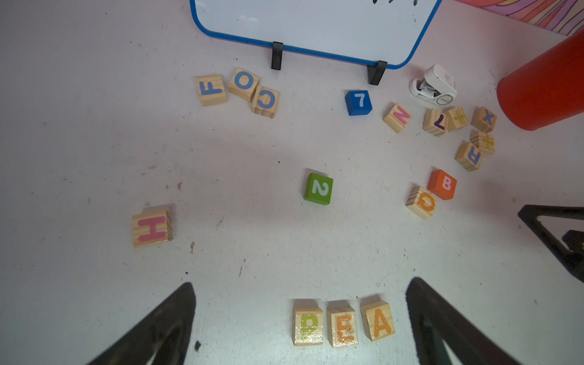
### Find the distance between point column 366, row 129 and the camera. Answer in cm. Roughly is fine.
I'd say 30 centimeters.

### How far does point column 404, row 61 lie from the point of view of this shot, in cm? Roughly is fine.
Estimated at 30 centimeters.

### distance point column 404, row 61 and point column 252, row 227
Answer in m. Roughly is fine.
Just about 0.31 meters.

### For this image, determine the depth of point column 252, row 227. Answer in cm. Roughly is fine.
Around 23 centimeters.

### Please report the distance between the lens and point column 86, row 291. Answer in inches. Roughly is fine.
I'd estimate 7 inches.

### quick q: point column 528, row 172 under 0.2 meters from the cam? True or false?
false

